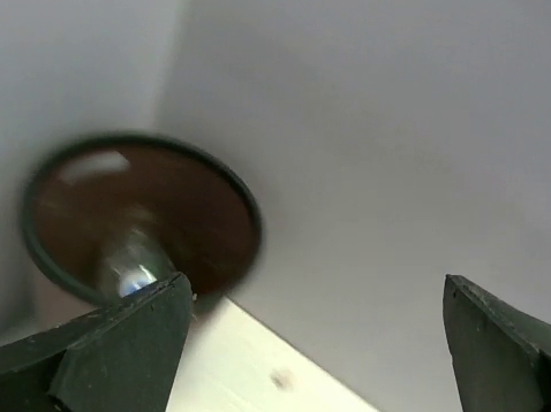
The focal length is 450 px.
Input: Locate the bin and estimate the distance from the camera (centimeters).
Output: 191,199, 44.8cm
